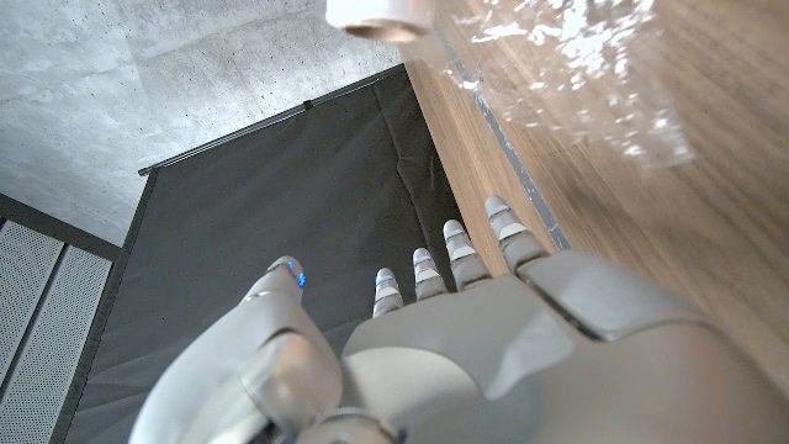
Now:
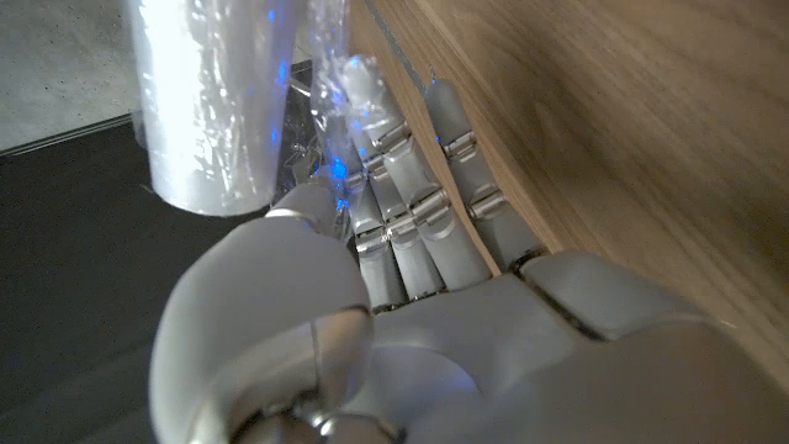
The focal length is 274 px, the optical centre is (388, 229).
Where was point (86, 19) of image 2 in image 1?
[212, 59]
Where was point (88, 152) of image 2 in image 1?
[208, 162]
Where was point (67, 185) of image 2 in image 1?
[193, 188]
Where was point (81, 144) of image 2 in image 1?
[204, 157]
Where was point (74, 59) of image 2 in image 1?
[204, 92]
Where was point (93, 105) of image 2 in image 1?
[214, 126]
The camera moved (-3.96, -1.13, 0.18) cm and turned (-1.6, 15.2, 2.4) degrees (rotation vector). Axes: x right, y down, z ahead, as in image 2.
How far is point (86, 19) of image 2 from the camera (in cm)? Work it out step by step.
Match in image 1: (212, 59)
Lens distortion: small, but non-square pixels can throw off triangulation
Depth by eye ~ 63.9 cm
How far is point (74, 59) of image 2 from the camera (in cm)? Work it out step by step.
Match in image 1: (204, 92)
Lens distortion: small, but non-square pixels can throw off triangulation
Depth by eye ~ 68.4 cm
